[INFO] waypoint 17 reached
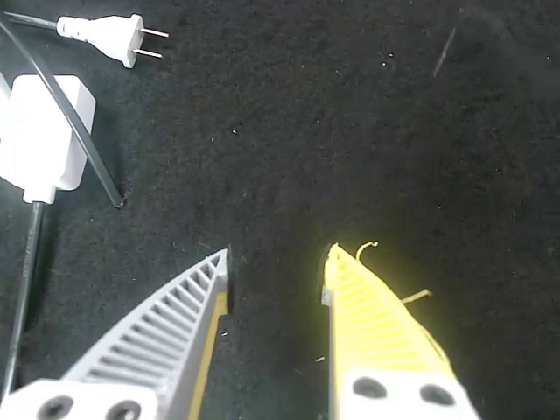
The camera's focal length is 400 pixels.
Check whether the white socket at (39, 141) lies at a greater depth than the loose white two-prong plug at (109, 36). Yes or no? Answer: No.
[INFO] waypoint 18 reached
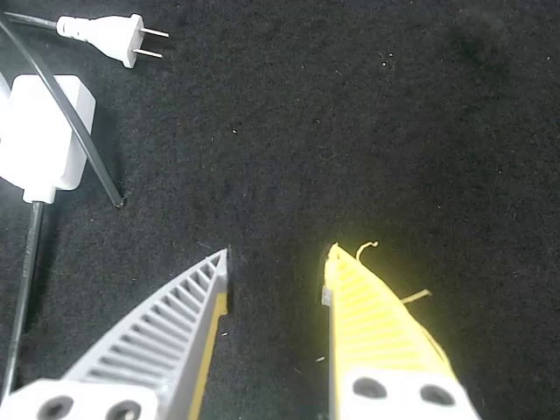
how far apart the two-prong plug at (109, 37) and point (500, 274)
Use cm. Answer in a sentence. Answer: The two-prong plug at (109, 37) and point (500, 274) sit about 20.7 centimeters from each other.
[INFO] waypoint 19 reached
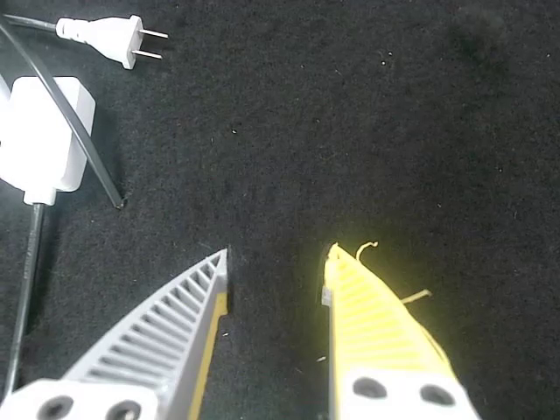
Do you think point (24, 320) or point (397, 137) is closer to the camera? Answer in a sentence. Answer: Of point (24, 320) and point (397, 137), the shallower in depth is point (24, 320).
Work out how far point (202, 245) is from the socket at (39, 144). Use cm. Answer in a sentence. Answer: The segment joining point (202, 245) and the socket at (39, 144) has a length of 7.8 centimeters.
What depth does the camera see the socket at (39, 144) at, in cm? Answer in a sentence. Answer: The depth of the socket at (39, 144) is 16.4 centimeters.
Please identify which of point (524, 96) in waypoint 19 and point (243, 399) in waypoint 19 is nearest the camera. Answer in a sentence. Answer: Of point (524, 96) in waypoint 19 and point (243, 399) in waypoint 19, the camera is closer to point (243, 399) in waypoint 19.
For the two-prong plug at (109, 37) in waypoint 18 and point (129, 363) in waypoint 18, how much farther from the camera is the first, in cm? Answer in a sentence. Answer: The extra depth of the two-prong plug at (109, 37) in waypoint 18 over point (129, 363) in waypoint 18 is 10.9 centimeters.
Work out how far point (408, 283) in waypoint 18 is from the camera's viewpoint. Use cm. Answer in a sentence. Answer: The depth of point (408, 283) in waypoint 18 is 16.9 centimeters.
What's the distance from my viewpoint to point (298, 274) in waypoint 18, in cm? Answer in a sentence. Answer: The camera sees point (298, 274) in waypoint 18 at a depth of 17.0 centimeters.
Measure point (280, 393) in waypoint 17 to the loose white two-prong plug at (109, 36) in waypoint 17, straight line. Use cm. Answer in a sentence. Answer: The actual distance between point (280, 393) in waypoint 17 and the loose white two-prong plug at (109, 36) in waypoint 17 is close to 17.6 centimeters.
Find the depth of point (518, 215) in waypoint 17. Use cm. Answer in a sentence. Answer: In camera coordinates, point (518, 215) in waypoint 17 has a depth of 17.9 centimeters.
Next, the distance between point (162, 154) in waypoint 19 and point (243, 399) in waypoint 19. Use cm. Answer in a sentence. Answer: A string stretched from point (162, 154) in waypoint 19 to point (243, 399) in waypoint 19 would measure 11.1 centimeters.
